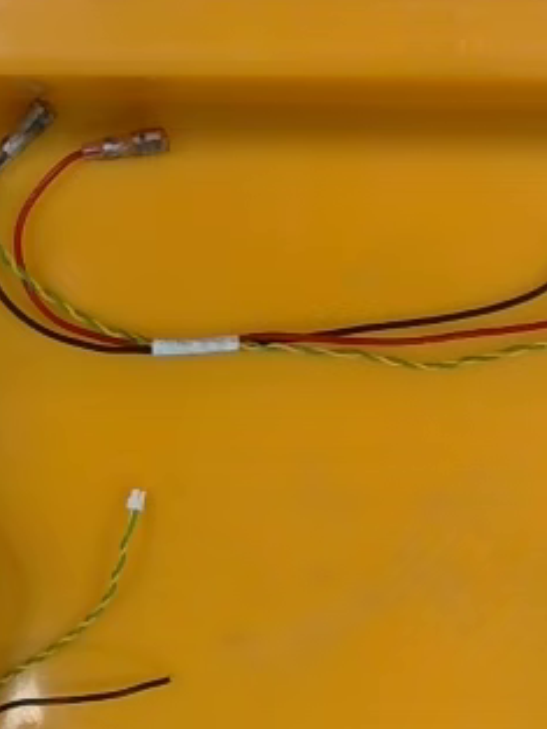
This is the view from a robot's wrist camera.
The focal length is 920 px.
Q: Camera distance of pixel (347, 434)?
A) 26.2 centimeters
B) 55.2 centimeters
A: A)
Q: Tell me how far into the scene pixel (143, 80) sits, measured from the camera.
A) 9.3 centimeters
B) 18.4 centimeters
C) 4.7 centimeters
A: B)
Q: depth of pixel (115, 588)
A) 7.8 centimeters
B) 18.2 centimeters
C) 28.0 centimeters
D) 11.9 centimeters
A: C)
